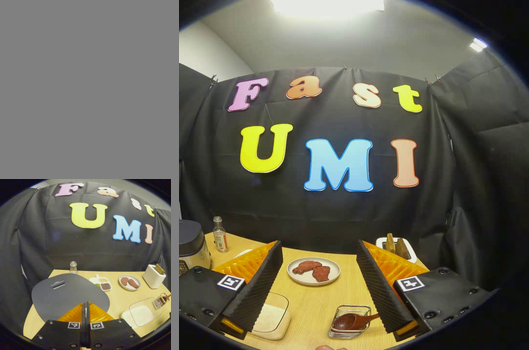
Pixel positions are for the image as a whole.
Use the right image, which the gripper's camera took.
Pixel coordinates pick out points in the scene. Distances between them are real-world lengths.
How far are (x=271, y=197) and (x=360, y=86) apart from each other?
96.4 cm

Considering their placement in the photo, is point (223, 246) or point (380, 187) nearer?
point (223, 246)

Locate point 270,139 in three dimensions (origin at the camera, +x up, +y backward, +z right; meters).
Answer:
(0.229, -0.732, -0.448)

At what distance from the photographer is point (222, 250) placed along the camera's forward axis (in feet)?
1.41

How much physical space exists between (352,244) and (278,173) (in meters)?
0.59

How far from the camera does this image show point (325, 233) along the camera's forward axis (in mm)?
747

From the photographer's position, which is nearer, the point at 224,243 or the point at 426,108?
the point at 224,243

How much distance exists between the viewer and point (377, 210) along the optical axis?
31.49 inches

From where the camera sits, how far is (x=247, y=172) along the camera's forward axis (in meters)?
0.70

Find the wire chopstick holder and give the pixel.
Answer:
(345, 334)

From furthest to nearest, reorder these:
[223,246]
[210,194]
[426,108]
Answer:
[426,108], [210,194], [223,246]

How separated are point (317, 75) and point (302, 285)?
1.30 m

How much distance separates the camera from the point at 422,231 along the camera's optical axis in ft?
2.74

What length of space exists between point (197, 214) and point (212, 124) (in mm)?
686

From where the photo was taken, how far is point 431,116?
3.002 feet

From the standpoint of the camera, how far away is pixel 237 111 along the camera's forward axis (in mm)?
701

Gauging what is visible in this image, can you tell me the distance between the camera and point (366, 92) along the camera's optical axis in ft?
2.91

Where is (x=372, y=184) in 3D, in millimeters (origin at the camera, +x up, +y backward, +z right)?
(-56, -806, 99)
